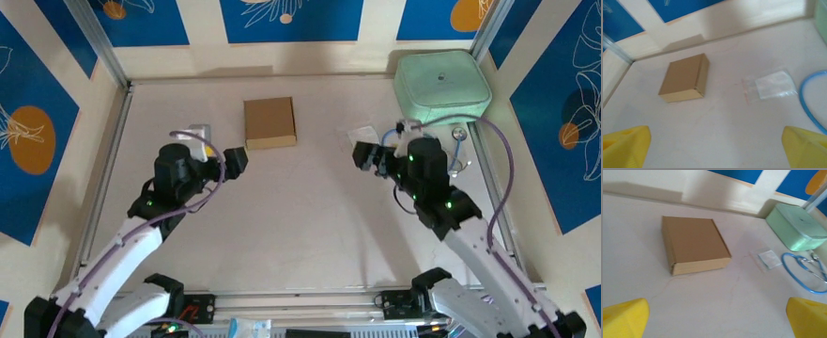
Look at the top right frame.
How far do the arm's fingertips sit from the paper box seen at (683, 77)?
Answer:
37.7 cm.
